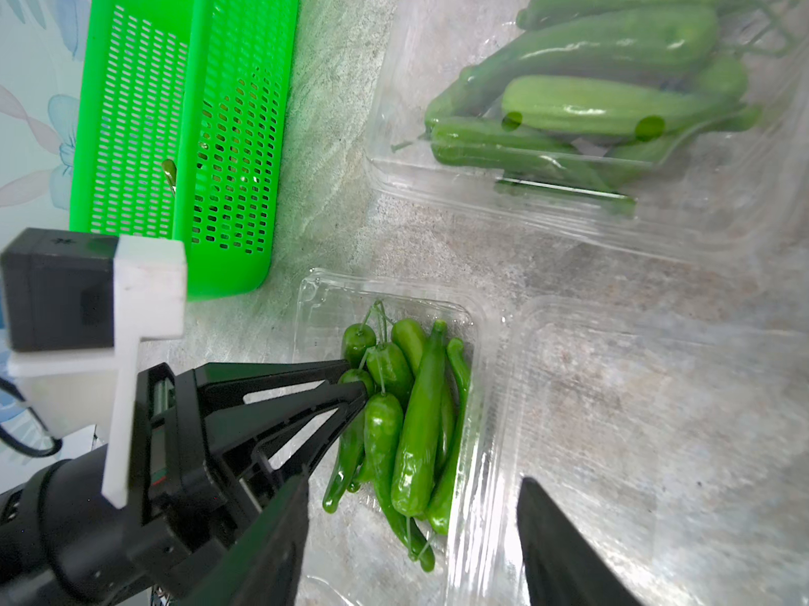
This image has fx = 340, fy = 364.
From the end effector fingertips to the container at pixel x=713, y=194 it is eighteen centimetres.
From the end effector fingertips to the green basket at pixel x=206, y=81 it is twenty-nine centimetres.
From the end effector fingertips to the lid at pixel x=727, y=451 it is fourteen centimetres.
